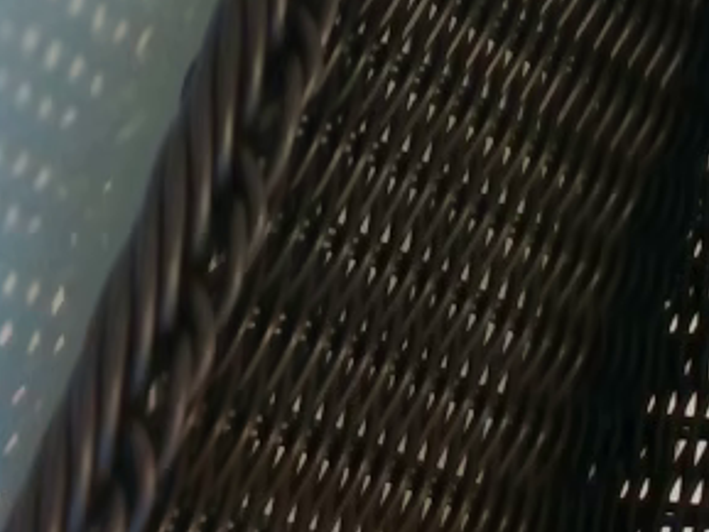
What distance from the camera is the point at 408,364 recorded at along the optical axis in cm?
30.4

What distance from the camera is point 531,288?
0.320 metres

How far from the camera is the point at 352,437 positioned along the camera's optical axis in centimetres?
29.9

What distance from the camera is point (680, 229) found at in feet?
1.103

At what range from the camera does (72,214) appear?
282 millimetres

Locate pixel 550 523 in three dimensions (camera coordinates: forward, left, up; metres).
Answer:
(0.331, -0.051, -0.066)

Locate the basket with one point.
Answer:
(231, 170)

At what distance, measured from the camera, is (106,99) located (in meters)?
0.282

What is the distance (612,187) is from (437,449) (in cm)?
8.2

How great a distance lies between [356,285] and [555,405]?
0.068 meters

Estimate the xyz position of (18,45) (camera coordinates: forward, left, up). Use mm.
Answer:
(273, 69, 46)

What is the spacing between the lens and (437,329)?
307 millimetres

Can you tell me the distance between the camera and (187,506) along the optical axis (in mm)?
281

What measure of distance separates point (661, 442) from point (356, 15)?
0.135m

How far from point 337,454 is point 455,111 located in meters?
0.084
